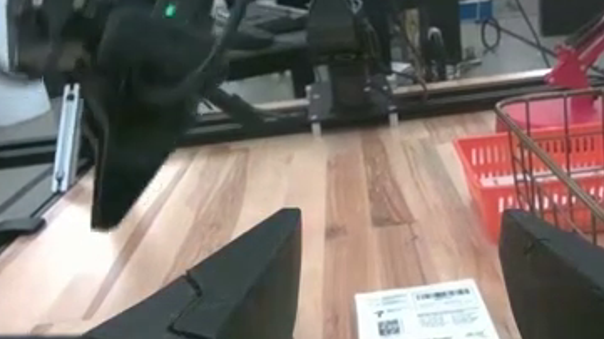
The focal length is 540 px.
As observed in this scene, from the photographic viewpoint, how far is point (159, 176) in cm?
68.3

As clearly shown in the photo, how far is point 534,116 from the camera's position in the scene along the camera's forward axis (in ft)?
1.975

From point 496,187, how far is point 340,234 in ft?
0.478

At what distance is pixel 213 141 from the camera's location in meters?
0.772

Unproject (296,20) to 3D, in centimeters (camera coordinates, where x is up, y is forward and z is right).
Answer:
(33.3, 120.6, -1.0)

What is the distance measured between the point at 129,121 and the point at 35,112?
3820 mm

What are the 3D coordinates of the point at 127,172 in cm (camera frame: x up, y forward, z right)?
(-0.1, 30.9, -9.5)

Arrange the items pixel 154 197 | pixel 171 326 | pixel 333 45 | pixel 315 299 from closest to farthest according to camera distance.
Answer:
pixel 171 326, pixel 315 299, pixel 154 197, pixel 333 45

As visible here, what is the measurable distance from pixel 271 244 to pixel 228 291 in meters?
0.017

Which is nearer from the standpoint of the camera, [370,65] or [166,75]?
[166,75]

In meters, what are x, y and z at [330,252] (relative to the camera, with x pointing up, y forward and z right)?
(-0.069, 0.459, 0.025)

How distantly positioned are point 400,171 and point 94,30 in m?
0.369

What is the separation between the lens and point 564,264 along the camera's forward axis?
78 millimetres

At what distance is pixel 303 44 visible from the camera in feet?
3.687

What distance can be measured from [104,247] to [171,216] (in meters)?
0.071

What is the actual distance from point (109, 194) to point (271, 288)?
24.8 centimetres

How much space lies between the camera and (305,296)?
41.0 centimetres

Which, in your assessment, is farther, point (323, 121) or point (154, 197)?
point (323, 121)

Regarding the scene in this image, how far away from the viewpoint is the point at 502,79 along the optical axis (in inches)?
31.93

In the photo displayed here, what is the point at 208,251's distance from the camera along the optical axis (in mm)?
495

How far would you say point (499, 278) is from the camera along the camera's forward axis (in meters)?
0.389

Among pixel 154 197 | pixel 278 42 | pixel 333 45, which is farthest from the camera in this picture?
pixel 278 42

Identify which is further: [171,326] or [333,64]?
[333,64]
